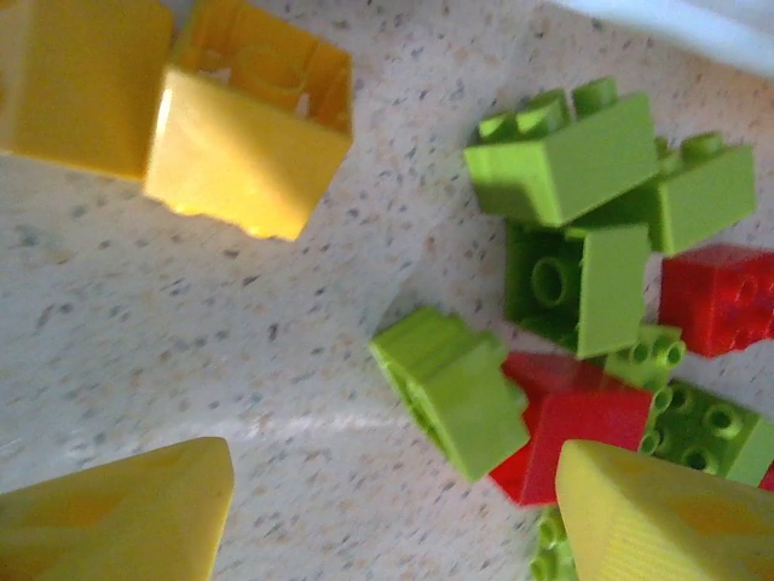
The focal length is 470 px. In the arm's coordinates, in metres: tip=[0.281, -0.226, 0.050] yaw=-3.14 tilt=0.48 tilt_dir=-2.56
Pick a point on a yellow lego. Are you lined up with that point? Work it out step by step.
Yellow lego: pixel (254, 136)
Going straight down, the gripper lands at: (337, 388)
Gap right in the picture ≈ -0.022 m
Gap up in the picture ≈ 0.062 m
Picture right, in the arm's axes = (cos(yaw), sin(yaw)) = (cos(-3.14), sin(-3.14)) = (-1.000, -0.002)
Picture up, in the arm's axes = (-sin(yaw), cos(yaw)) = (0.002, -1.000)
Move = gap right · picture right + gap up · picture up = -0.022 · (-1.000, -0.002) + 0.062 · (0.002, -1.000) = (0.022, -0.062) m
Goal = tip + move = (0.281, -0.226) + (0.022, -0.062) = (0.303, -0.288) m
Distance to move = √(0.022² + (-0.062)²) = 0.066 m
Lined up (within 0.02 m)? 0.066 ≥ 0.02, so no
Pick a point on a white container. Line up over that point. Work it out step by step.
White container: pixel (732, 30)
Going straight down, the gripper lands at: (337, 388)
Gap right in the picture ≈ 0.084 m
Gap up in the picture ≈ 0.088 m
Picture right, in the arm's axes = (cos(yaw), sin(yaw)) = (cos(-3.14), sin(-3.14)) = (-1.000, -0.002)
Picture up, in the arm's axes = (-sin(yaw), cos(yaw)) = (0.002, -1.000)
Move = gap right · picture right + gap up · picture up = 0.084 · (-1.000, -0.002) + 0.088 · (0.002, -1.000) = (-0.084, -0.088) m
Goal = tip + move = (0.281, -0.226) + (-0.084, -0.088) = (0.197, -0.314) m
Distance to move = √((-0.084)² + (-0.088)²) = 0.122 m
Already lined up (within 0.02 m)? 0.122 ≥ 0.02, so no
